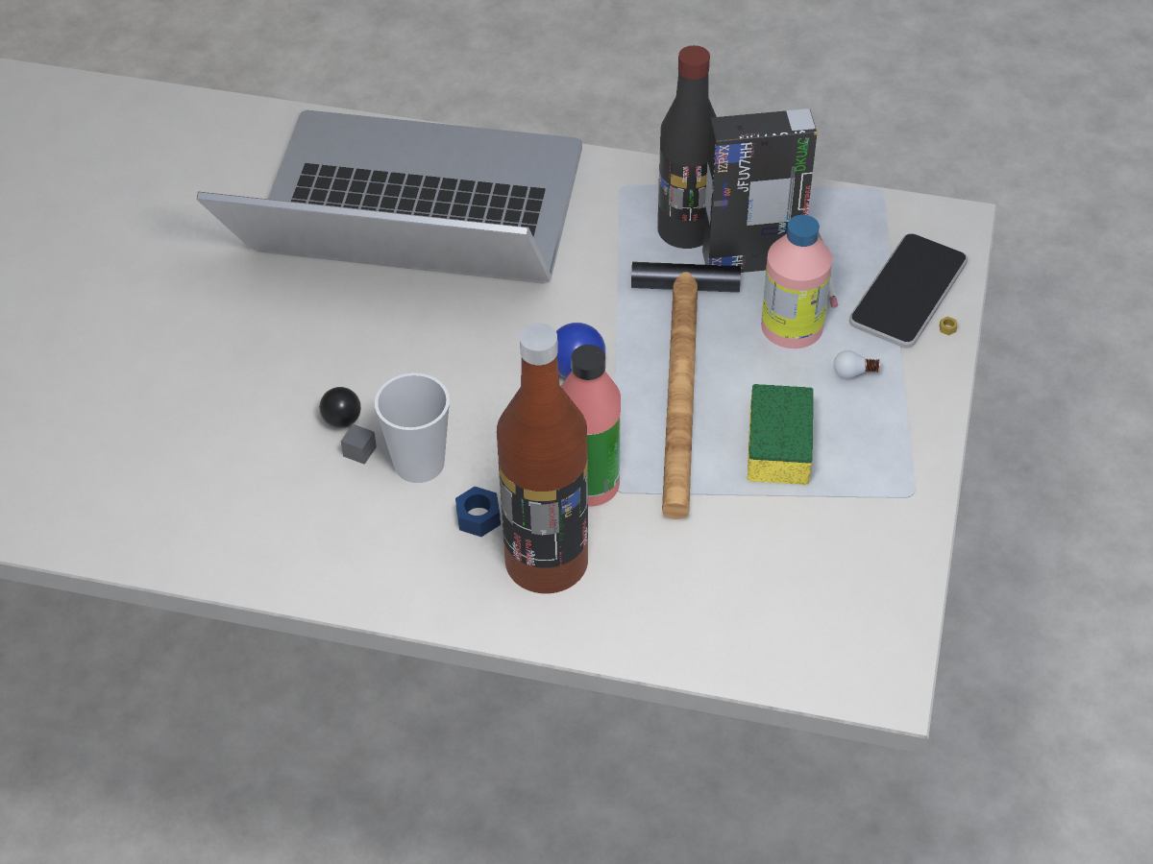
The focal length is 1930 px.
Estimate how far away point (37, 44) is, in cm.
321.3
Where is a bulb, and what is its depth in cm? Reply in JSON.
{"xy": [853, 364], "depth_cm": 187.4}
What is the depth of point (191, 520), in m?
1.792
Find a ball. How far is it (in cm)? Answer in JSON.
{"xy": [339, 407], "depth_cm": 183.2}
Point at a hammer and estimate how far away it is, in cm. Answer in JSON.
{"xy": [681, 363], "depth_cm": 187.4}
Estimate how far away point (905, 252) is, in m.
1.990
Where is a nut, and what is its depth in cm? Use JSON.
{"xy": [478, 501], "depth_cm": 179.1}
